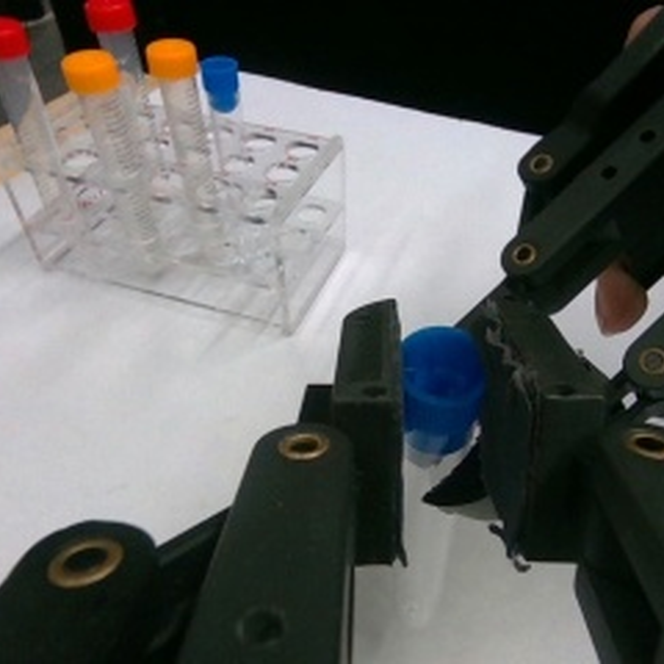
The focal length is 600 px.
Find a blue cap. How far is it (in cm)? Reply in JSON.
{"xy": [444, 380], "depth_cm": 9.6}
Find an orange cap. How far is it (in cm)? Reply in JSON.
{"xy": [89, 65], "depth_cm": 24.9}
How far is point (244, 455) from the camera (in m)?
0.260
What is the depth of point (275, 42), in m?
1.217
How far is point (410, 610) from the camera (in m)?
0.217
